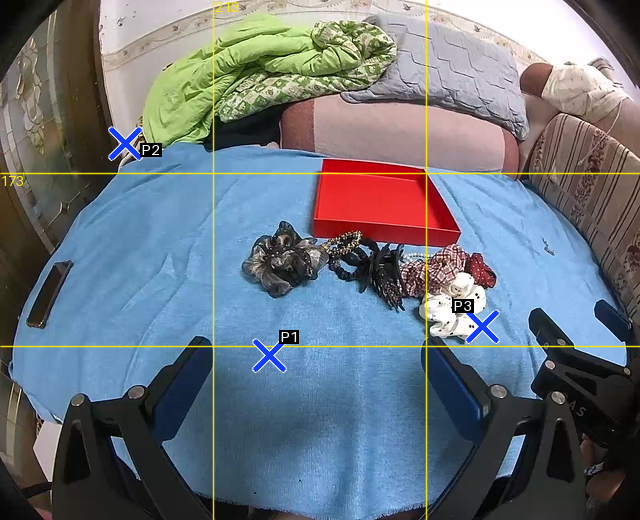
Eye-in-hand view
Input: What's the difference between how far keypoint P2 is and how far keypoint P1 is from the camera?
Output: 54.8 cm.
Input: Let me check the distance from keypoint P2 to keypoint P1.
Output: 122.7 cm.
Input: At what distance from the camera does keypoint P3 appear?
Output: 25.5 cm.
